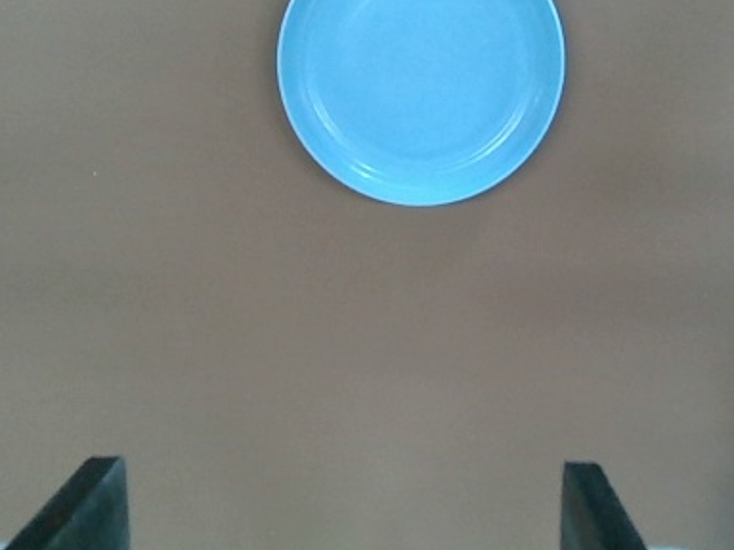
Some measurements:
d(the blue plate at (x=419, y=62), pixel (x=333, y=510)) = 395 mm
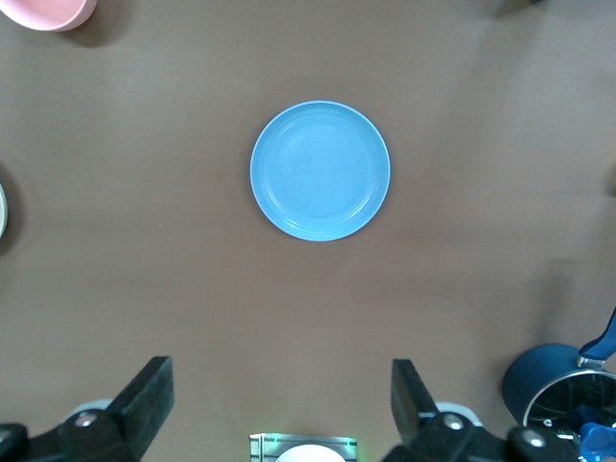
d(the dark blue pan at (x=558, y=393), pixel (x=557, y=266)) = 191 mm
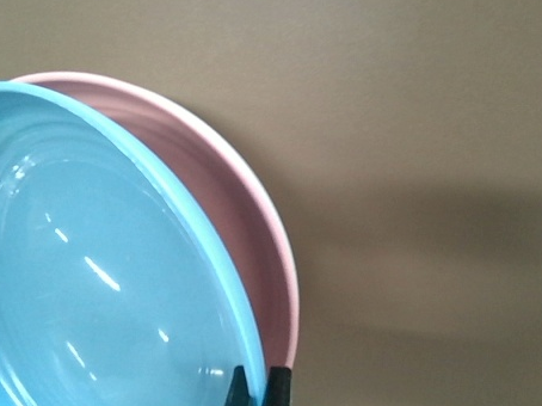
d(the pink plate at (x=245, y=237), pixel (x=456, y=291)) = 104 mm
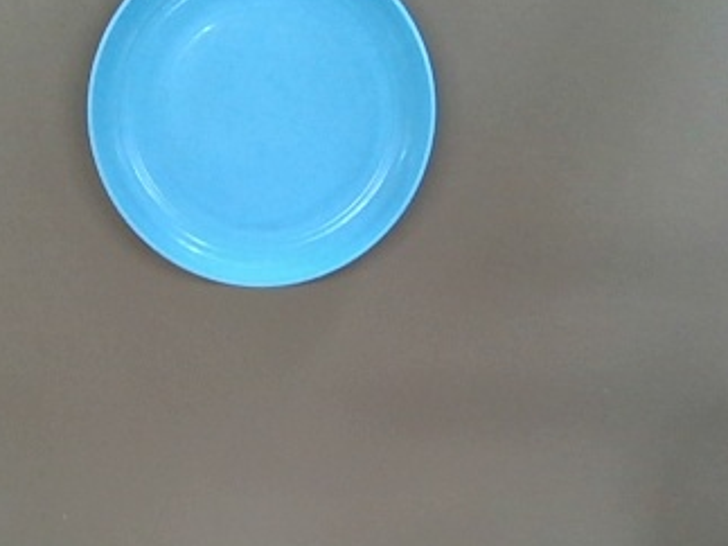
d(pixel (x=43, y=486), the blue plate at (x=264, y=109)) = 297 mm
